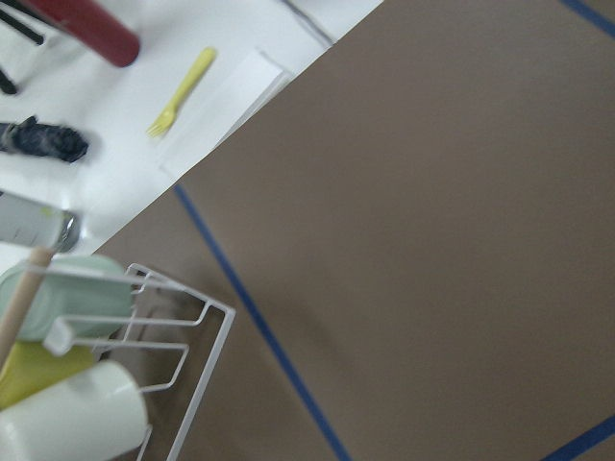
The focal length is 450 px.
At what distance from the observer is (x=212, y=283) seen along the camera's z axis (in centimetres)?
44.2

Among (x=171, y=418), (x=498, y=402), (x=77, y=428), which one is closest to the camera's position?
(x=77, y=428)

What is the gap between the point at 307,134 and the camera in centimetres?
44.1

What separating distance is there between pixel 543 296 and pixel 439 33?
252mm

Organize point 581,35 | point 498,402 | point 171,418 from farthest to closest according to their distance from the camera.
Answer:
point 171,418
point 581,35
point 498,402

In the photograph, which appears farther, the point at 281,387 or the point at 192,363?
the point at 192,363

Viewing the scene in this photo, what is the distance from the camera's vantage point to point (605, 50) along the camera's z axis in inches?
14.19

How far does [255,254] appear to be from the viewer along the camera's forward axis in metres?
0.43

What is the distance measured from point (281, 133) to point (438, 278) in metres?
0.21

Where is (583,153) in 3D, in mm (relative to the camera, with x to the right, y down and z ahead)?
(217, -63, 351)

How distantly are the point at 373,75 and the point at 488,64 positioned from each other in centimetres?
10.3

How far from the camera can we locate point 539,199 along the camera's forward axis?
1.164ft

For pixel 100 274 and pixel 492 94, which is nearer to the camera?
pixel 100 274

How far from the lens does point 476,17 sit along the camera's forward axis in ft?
1.33

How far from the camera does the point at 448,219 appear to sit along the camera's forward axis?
1.234 feet

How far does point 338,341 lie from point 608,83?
0.30 metres

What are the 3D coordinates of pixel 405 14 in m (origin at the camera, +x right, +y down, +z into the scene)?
(0.094, -0.211, 0.431)

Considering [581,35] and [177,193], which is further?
[177,193]

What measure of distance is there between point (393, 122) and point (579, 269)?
7.71 inches

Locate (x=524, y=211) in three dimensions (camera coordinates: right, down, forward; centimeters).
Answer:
(17.3, -1.7, 35.7)

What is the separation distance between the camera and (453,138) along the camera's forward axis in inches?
15.32

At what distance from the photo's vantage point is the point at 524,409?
330 mm

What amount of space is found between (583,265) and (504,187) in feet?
0.27
